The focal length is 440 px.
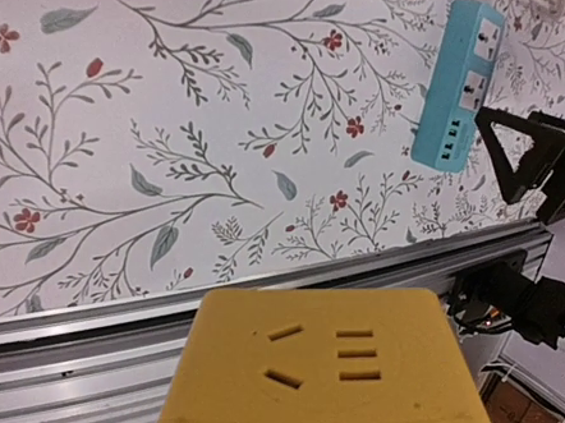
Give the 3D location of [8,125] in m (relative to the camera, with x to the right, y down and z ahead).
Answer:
(-0.150, -0.047, 0.204)

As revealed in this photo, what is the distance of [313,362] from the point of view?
0.257 feet

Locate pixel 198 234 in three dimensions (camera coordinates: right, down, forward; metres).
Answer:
(-0.058, 0.016, 0.300)

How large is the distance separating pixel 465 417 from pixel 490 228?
1.764 feet

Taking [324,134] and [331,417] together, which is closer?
[331,417]

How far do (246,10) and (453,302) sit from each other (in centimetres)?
45.4

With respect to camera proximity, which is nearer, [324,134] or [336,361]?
[336,361]

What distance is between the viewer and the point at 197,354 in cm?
7.9

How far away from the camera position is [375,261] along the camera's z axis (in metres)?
0.424

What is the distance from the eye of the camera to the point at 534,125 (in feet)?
0.874

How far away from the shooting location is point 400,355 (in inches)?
3.12

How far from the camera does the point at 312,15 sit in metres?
0.276

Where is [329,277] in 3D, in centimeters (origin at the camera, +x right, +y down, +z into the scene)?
(4.3, 6.1, 39.5)

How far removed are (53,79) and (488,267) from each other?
1.831ft

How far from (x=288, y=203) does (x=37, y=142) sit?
0.185m

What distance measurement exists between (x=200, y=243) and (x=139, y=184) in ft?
0.212

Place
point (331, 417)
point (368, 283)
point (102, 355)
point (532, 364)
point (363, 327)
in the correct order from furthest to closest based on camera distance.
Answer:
point (532, 364) → point (368, 283) → point (102, 355) → point (363, 327) → point (331, 417)

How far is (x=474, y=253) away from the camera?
538 millimetres

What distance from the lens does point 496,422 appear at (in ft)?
2.730

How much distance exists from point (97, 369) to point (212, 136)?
0.634 feet

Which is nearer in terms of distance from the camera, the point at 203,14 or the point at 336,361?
the point at 336,361

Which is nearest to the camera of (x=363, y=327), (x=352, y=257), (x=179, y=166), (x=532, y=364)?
(x=363, y=327)

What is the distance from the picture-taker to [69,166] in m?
0.233
